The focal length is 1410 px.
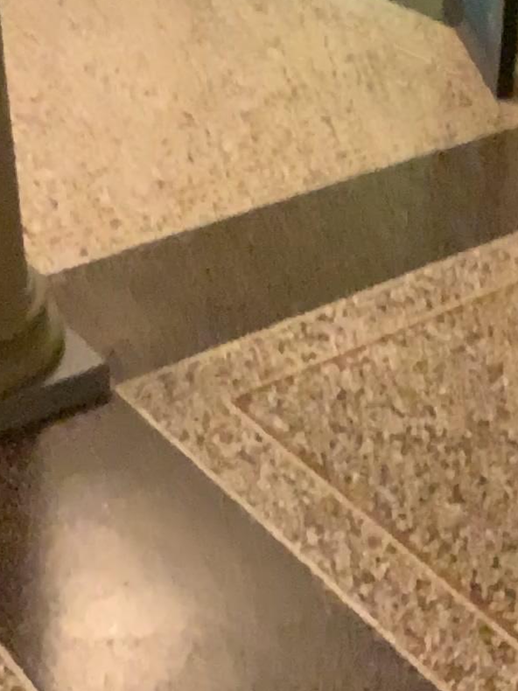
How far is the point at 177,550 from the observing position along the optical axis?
2.65 meters

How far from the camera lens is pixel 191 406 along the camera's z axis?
303 cm

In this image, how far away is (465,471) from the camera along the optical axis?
281cm

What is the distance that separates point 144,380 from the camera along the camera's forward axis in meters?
3.12

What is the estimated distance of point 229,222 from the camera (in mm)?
3731

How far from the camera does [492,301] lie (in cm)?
339

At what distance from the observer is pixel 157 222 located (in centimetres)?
374

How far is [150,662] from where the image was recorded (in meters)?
2.41

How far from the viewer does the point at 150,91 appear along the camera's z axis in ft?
15.0
